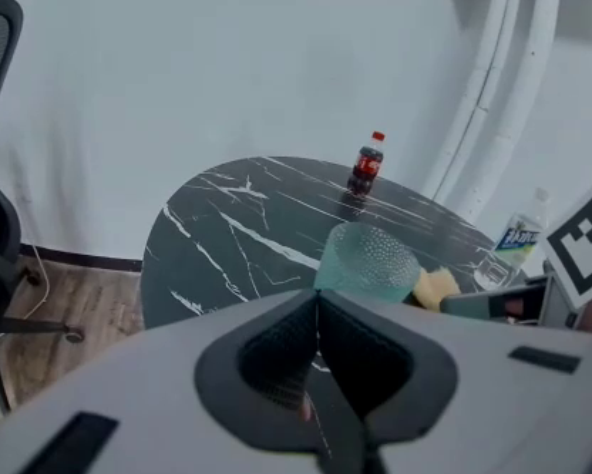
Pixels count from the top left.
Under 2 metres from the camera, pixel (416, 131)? yep
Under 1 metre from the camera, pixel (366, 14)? yep
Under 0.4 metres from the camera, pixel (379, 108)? nope
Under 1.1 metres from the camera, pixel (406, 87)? yep
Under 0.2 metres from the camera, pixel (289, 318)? yep
